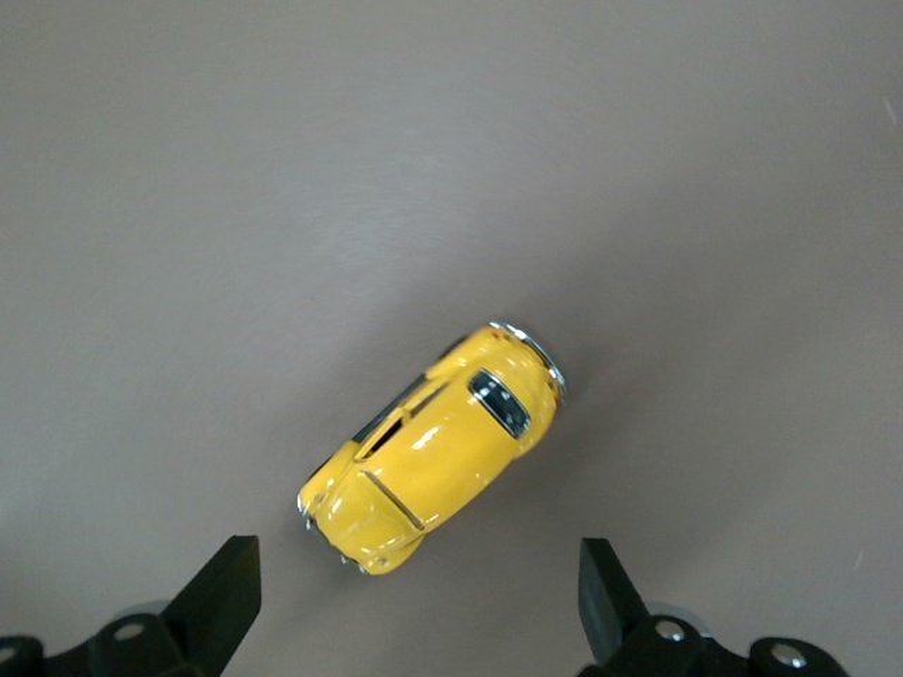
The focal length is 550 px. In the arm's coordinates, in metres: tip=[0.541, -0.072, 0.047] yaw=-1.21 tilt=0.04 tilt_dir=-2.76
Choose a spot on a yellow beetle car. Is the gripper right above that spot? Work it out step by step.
Yellow beetle car: at (481, 408)
Where the gripper would land: (425, 518)
Gap right in the picture ≈ 0.020 m
Gap up in the picture ≈ 0.038 m
Picture right, in the arm's axes = (cos(yaw), sin(yaw)) = (cos(-1.21), sin(-1.21)) = (0.353, -0.936)
Picture up, in the arm's axes = (-sin(yaw), cos(yaw)) = (0.936, 0.353)
Move = gap right × picture right + gap up × picture up = 0.020 × (0.353, -0.936) + 0.038 × (0.936, 0.353) = (0.043, -0.005) m
New position = tip + move = (0.541, -0.072) + (0.043, -0.005) = (0.584, -0.077) m
Distance to move = √(0.043² + (-0.005)²) = 0.043 m
Lined up (within 0.02 m)? 0.043 ≥ 0.02, so no
